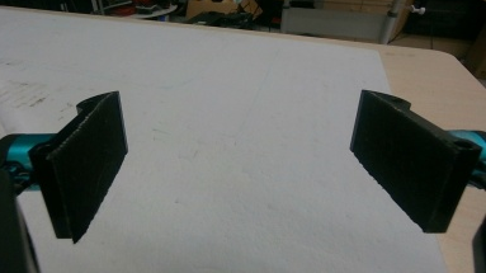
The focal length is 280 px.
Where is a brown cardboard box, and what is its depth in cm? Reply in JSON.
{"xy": [204, 3], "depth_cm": 246.1}
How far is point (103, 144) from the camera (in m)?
0.086
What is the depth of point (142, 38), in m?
0.412
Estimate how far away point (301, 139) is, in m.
0.210
